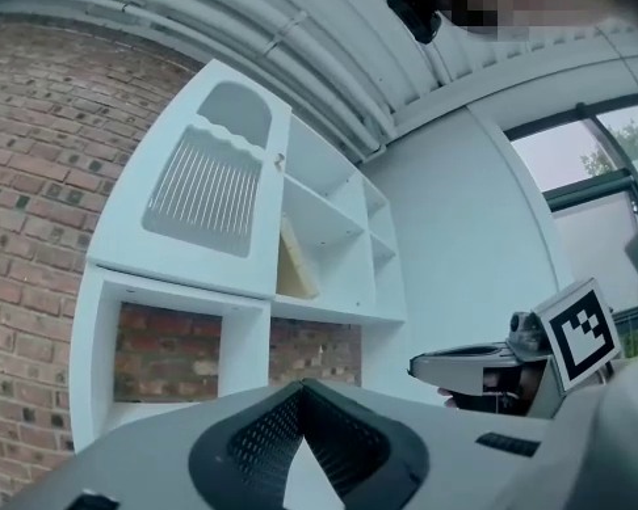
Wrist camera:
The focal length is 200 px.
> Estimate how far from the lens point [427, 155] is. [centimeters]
131.1 cm.
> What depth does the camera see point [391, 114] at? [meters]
1.506 m.
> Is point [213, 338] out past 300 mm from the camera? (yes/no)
Yes.
